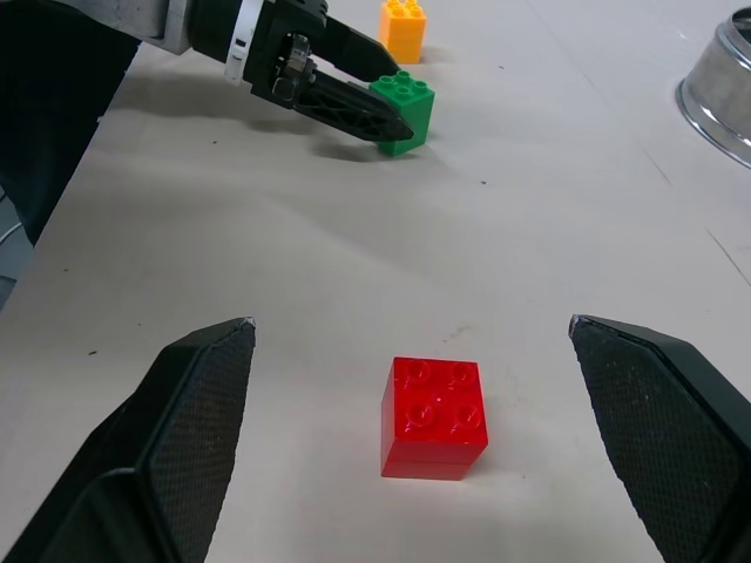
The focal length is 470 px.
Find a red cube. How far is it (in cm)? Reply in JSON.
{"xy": [434, 431], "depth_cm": 15.7}
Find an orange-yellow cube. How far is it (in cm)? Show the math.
Position in the image: (400, 38)
Endpoints: (379, 31), (424, 31)
Span in the image = 424 − 379 = 45 px
Physical span ≈ 3.7 cm
Distance = focal length × physical span ÷ span in the image = 470 × 3.7 ÷ 45 = 38.6 cm
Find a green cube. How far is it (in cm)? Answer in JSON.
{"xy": [411, 94], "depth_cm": 28.9}
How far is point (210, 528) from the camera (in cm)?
7.5
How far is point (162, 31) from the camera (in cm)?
25.9
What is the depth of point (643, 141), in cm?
36.7
